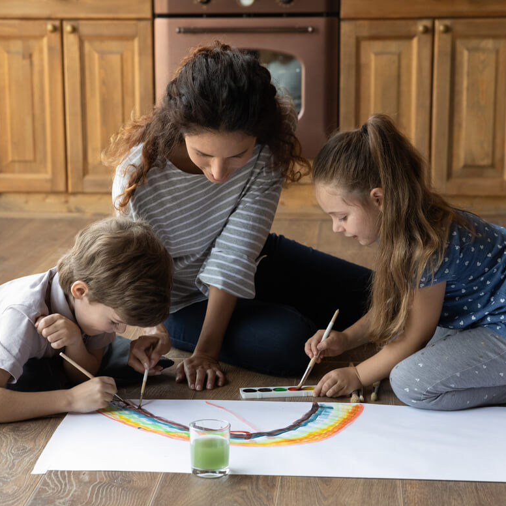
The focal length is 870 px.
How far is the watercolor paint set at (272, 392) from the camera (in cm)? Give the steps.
Endpoints: (240, 393), (313, 391)
True size ~ 13.7 cm
Size in pixels = sqrt((313 - 240)**2 + (393 - 391)**2) = 73 px
Distance from the camera = focal length * true size / size in pixels = 870 * 13.7 / 73 = 163.3 cm
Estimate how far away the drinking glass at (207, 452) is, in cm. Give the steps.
Endpoints: (209, 418), (209, 477)
True size ~ 8.6 cm
Size in pixels = 477 - 418 = 59 px
Distance from the camera = focal length * true size / size in pixels = 870 * 8.6 / 59 = 126.8 cm
